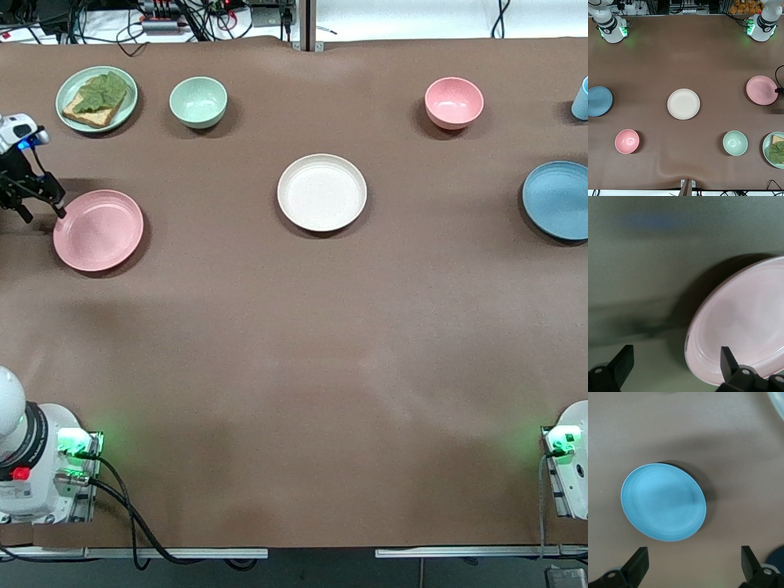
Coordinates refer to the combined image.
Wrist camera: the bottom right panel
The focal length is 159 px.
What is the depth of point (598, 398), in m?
0.310
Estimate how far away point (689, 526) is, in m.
0.396
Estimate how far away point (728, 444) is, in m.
0.319
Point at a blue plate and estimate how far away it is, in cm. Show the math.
Location: (663, 502)
Endpoints: (624, 482), (703, 522)
Apparent size = sqrt((703 - 624)**2 + (522 - 482)**2) = 89 px
Actual size ~ 20.4 cm
Distance = focal length * actual size / apparent size = 159 * 20.4 / 89 = 36.4 cm
